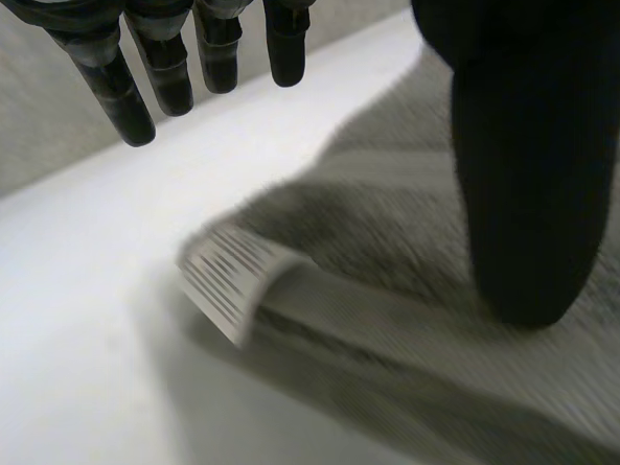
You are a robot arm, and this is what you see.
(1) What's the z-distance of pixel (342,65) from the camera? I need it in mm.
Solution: 702 mm
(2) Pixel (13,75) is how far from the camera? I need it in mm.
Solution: 545 mm
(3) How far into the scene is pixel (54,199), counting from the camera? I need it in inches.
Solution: 20.8 in
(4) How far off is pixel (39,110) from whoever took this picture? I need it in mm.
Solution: 571 mm
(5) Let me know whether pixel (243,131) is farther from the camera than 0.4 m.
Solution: Yep
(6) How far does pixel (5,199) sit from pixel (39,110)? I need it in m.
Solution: 0.134 m
